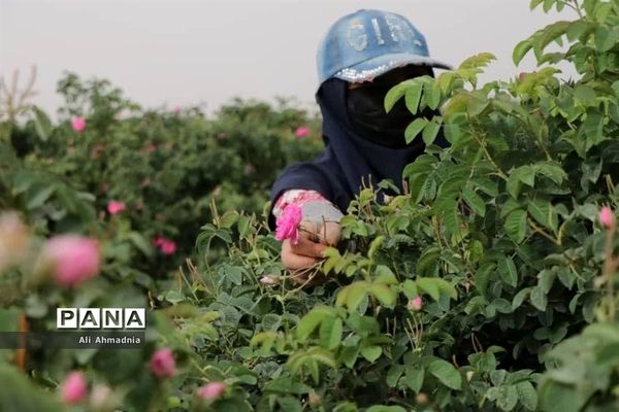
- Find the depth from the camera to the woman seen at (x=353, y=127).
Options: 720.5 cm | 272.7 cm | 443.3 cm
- 272.7 cm
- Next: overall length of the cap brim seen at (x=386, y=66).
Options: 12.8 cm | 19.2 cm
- 19.2 cm
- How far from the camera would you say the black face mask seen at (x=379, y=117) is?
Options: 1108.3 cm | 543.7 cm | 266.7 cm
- 266.7 cm
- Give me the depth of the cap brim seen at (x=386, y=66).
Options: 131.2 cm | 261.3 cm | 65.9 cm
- 261.3 cm
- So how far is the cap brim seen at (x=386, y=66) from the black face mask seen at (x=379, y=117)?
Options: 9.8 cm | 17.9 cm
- 9.8 cm
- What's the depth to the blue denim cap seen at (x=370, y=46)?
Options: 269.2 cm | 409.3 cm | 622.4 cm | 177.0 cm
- 269.2 cm
